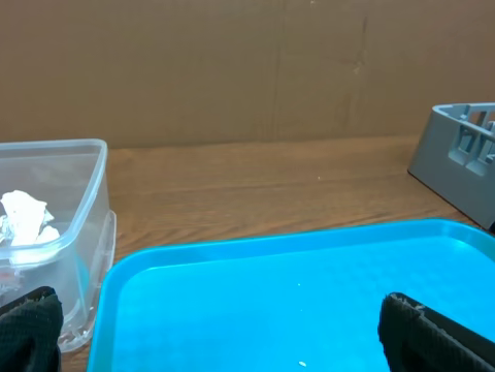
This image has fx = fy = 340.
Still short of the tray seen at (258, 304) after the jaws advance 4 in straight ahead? Yes.
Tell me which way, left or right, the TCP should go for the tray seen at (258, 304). Right.
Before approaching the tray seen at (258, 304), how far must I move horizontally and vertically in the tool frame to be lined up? Right by 1.3 in; down by 6.1 in.
